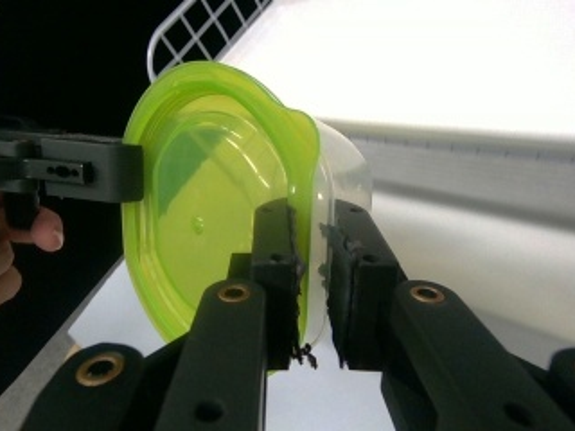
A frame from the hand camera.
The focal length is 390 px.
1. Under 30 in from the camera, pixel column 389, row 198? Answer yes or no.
yes
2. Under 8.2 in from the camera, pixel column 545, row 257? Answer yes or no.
no
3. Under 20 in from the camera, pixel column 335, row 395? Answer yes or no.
yes
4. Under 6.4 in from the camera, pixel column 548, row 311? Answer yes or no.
no
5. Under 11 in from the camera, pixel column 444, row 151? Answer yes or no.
no
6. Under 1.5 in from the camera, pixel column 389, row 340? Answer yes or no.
no
